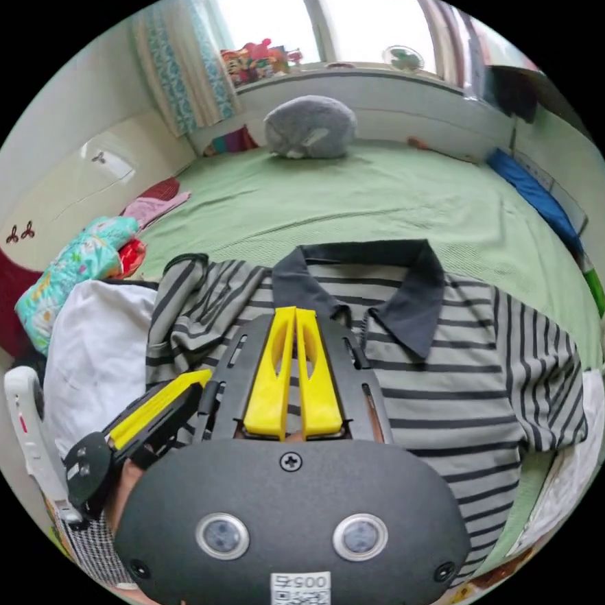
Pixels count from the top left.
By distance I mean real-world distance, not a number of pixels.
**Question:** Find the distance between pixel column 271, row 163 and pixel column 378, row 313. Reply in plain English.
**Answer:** About 34.6 inches apart.

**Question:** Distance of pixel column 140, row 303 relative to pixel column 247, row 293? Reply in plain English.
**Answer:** I get 7.1 inches.

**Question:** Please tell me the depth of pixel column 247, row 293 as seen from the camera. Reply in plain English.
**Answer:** I'd estimate 12.0 inches.

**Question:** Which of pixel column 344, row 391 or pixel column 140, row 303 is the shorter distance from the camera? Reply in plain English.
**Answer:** It looks like pixel column 344, row 391 is nearer.

